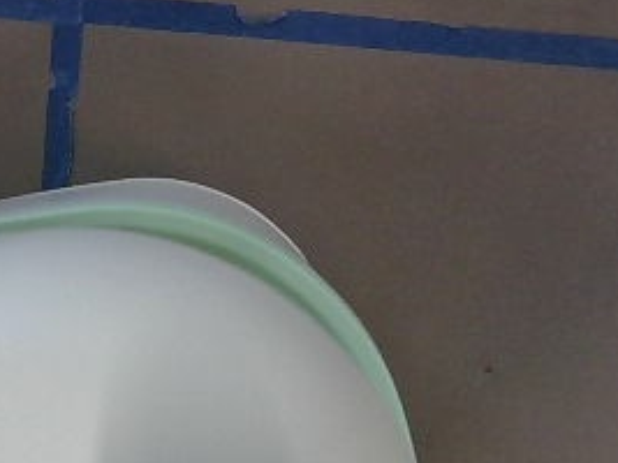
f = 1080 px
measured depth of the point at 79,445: 16.9 cm
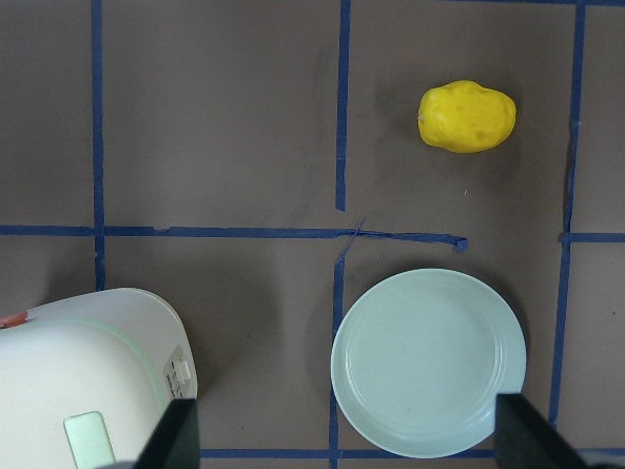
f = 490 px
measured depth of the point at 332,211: 51.2 cm
